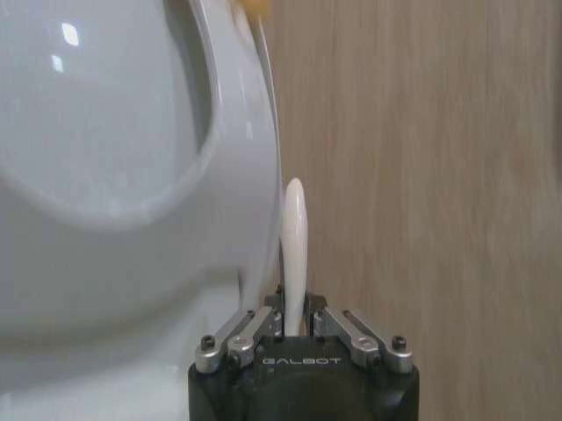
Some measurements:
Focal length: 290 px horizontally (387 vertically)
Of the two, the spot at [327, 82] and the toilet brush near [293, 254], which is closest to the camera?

It looks like the toilet brush near [293, 254] is nearer.

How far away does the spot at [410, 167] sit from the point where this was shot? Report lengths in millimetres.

That's 504mm.

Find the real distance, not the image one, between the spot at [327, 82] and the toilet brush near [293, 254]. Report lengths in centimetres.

They're about 51.2cm apart.

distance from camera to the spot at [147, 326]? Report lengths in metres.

The camera is 0.261m from the spot at [147, 326].

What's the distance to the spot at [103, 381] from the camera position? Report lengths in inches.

About 9.3in.

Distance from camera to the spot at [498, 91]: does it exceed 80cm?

no

